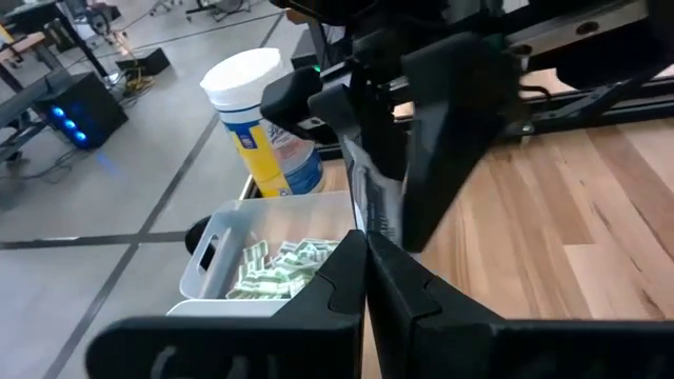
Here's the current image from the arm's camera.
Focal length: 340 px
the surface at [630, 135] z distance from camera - 46 centimeters
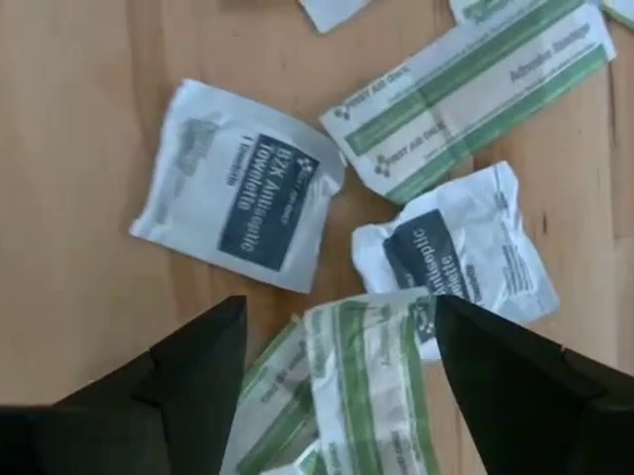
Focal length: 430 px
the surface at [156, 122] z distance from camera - 12 centimeters
